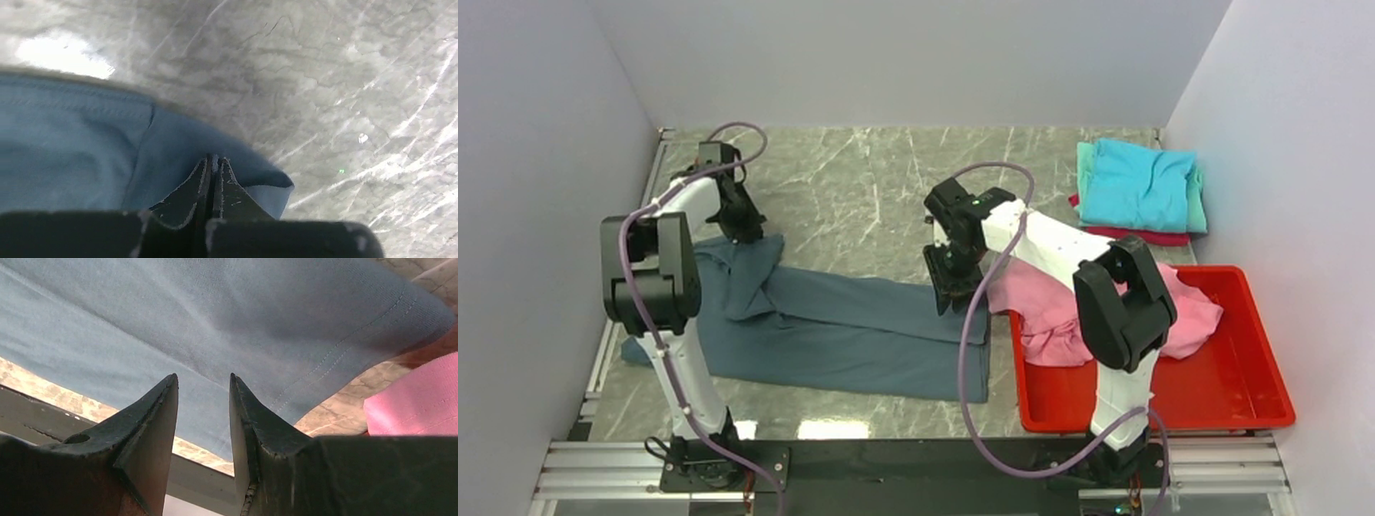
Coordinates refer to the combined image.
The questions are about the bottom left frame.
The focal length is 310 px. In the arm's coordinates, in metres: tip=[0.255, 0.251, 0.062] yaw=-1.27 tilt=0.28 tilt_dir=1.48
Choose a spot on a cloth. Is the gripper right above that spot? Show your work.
Cloth: at (177, 273)
Where the gripper would land: (226, 318)
Error right in the image ~ -0.028 m
Error up in the image ~ 0.027 m
Image right, in the arm's axes = (cos(yaw), sin(yaw)) = (cos(-1.27), sin(-1.27)) = (0.296, -0.955)
Image up, in the arm's axes = (-sin(yaw), cos(yaw)) = (0.955, 0.296)
Move = error right * image right + error up * image up = -0.028 * (0.296, -0.955) + 0.027 * (0.955, 0.296) = (0.017, 0.035) m
Target = tip + move = (0.255, 0.251) + (0.017, 0.035) = (0.272, 0.286) m
Distance to move = sqrt(0.017**2 + 0.035**2) = 0.039 m
Lined up (within 0.02 m)? 0.039 >= 0.02, so no
